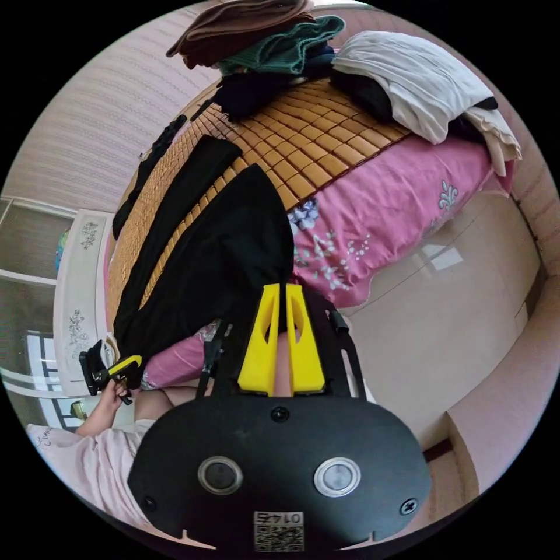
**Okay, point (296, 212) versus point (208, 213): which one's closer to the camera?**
point (296, 212)

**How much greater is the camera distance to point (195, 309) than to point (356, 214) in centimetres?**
approximately 9.8 centimetres

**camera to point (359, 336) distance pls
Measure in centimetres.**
approximately 59.7 centimetres

